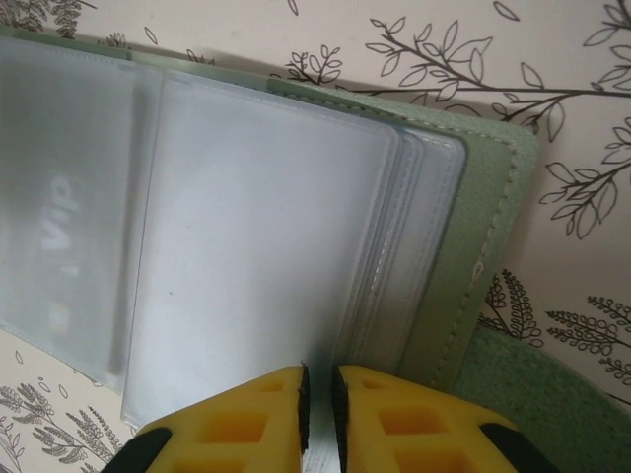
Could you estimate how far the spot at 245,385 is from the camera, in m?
0.079 m
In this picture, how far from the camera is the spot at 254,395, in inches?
2.9 in
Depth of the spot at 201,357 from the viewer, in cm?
10.3 cm
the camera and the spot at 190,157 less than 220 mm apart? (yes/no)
Yes
